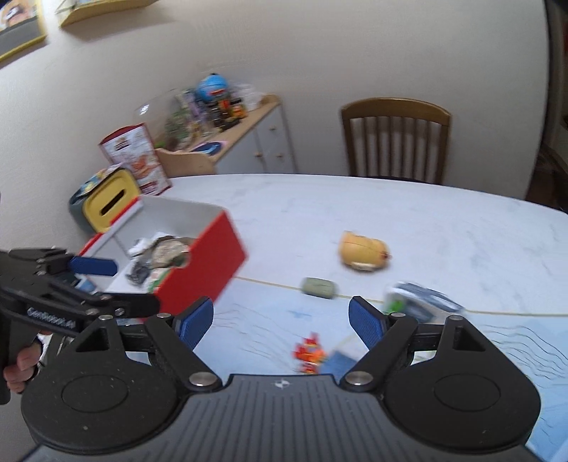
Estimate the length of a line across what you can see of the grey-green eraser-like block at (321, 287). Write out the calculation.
Actual size ≈ 4.8 cm
Opposite edges: (301, 284), (336, 290)
Apparent size = √((336 - 301)² + (290 - 284)²) = 36 px
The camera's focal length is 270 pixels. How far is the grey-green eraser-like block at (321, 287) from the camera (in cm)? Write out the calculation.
Distance = focal length × actual size / apparent size = 270 × 4.8 / 36 = 36.0 cm
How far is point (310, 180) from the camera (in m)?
0.57
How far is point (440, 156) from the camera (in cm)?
84.0
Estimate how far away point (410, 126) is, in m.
0.87
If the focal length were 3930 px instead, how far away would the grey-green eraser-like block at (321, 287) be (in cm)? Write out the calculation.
Distance = focal length × actual size / apparent size = 3930 × 4.8 / 36 = 524.0 cm
